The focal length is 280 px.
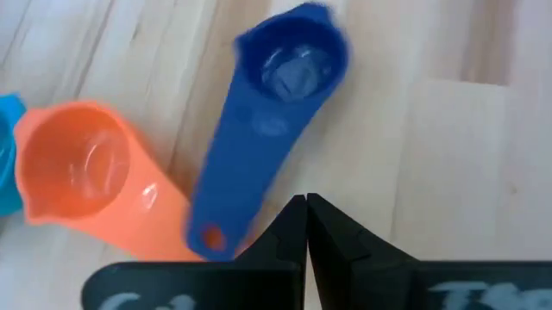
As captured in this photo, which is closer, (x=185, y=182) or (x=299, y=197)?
(x=299, y=197)

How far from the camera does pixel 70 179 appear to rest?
14.4cm

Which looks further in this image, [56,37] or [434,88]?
[56,37]

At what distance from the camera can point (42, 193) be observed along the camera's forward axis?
0.434ft

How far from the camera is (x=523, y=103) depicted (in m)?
0.128

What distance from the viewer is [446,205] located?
0.412ft

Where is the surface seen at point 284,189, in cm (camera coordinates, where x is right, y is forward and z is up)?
(0.3, 14.1, -1.6)

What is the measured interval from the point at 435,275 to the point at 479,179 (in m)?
0.115

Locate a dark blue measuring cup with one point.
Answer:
(276, 103)

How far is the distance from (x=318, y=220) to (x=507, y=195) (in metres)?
0.097

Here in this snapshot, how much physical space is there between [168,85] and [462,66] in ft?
0.520

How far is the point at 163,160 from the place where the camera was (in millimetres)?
156

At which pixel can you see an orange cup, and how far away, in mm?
[87,184], 147 mm

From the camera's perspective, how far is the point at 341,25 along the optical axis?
15.2cm

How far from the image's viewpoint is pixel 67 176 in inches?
5.64

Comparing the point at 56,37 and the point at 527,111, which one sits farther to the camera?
the point at 56,37

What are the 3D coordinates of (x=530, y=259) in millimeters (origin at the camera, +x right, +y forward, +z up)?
(107, 118, -43)

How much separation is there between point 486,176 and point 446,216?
0.026 m

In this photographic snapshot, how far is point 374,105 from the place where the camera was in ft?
0.460
